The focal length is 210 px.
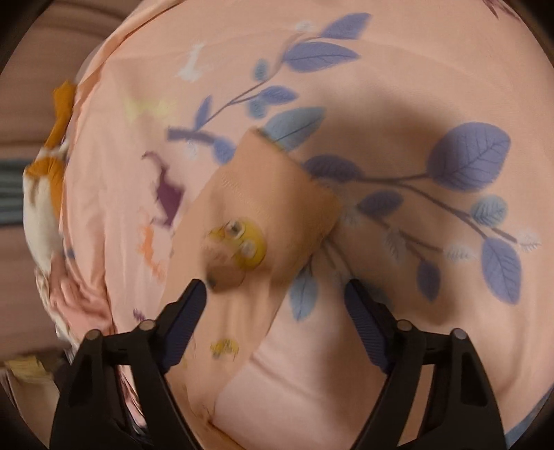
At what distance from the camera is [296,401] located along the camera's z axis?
14.4 centimetres

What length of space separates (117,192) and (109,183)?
44 millimetres

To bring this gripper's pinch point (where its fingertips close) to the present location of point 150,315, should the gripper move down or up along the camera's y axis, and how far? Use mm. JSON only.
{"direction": "down", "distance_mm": 93}

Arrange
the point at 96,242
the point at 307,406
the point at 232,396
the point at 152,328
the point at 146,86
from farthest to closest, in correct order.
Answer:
1. the point at 96,242
2. the point at 146,86
3. the point at 232,396
4. the point at 307,406
5. the point at 152,328

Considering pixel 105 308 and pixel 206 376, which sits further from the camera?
pixel 105 308

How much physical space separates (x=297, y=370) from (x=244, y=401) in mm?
103

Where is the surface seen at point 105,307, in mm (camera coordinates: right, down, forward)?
(-358, 171, 323)

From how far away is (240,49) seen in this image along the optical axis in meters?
0.142

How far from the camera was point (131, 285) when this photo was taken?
27.8cm

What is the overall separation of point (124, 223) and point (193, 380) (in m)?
0.251

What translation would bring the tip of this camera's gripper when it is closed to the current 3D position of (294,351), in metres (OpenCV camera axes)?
(0.014, 0.058, 0.013)

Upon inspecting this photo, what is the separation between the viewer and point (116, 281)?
0.308 m

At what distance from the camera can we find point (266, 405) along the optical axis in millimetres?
164

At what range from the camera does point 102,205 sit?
302 mm

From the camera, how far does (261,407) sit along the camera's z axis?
0.169 meters

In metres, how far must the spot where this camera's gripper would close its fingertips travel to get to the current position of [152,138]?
0.226

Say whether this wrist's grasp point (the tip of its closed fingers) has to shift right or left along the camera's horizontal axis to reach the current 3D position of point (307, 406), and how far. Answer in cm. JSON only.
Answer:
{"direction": "right", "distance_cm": 2.9}

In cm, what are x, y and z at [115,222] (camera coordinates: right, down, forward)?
(-27.0, -0.8, 29.0)

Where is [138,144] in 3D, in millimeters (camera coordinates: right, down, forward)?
(-187, -114, 235)

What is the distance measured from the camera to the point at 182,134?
7.15 inches

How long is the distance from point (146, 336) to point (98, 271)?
412 millimetres

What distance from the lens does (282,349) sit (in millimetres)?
147

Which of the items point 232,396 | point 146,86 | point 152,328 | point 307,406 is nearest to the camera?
point 152,328

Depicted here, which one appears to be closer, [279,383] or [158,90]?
[279,383]

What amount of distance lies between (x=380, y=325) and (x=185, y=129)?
0.707ft

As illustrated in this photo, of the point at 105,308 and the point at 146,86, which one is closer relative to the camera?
the point at 146,86

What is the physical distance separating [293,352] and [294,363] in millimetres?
11
